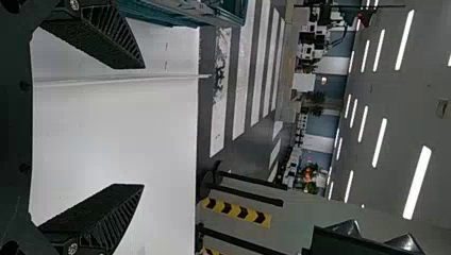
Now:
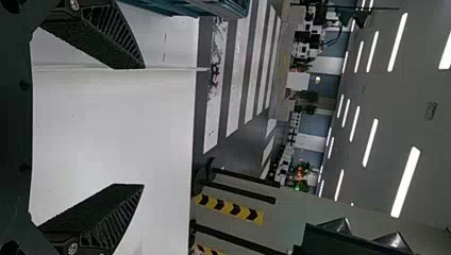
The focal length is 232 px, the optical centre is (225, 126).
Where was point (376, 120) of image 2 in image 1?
[384, 120]
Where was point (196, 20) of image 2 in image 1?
[196, 30]
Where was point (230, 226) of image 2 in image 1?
[238, 230]
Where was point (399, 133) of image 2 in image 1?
[409, 132]
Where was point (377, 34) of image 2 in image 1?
[383, 32]
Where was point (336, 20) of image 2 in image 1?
[341, 20]
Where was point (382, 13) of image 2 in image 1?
[388, 11]
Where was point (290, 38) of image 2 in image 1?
[295, 40]
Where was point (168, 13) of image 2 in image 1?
[168, 24]
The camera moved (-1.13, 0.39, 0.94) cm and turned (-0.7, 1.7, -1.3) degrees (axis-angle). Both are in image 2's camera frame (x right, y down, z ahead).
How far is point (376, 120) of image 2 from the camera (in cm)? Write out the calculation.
Same point in image 1: (384, 120)
Lens distortion: small
With the camera's turn undone = (384, 120) rotated by (0.7, -1.7, 1.3) degrees = (374, 121)
Parallax in x = 374 - 376 = -2 px, too small to triangulate
Depth by eye ~ 555.8 cm
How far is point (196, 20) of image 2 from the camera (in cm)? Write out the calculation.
Same point in image 1: (196, 30)
Lens distortion: small
With the camera's turn undone = (196, 30) rotated by (0.7, -1.7, 1.3) degrees = (191, 26)
Parallax in y = 26 - 20 = 6 px, too small to triangulate
Depth by eye ~ 54.6 cm
